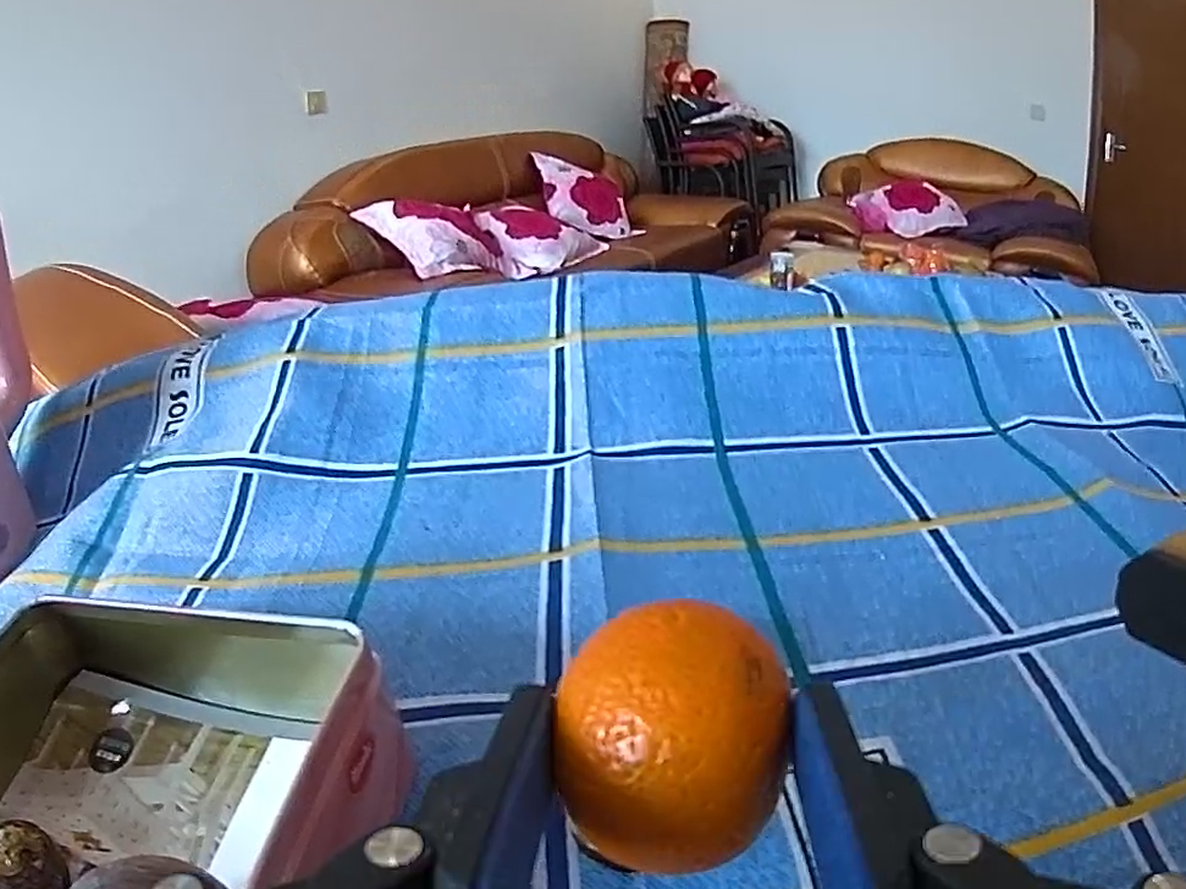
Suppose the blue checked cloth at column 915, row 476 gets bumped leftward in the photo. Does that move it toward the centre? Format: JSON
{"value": "yes"}
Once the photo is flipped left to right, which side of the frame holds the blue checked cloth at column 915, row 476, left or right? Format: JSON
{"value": "left"}
